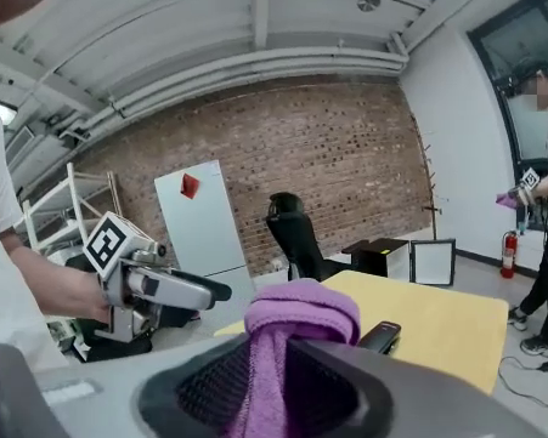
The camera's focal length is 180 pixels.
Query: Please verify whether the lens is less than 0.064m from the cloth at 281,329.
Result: no
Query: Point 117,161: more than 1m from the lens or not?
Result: yes
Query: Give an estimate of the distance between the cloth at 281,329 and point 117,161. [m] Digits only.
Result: 2.60
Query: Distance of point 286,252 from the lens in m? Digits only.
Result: 1.38
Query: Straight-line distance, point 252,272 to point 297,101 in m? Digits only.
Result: 2.00
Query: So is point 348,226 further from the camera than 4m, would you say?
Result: no
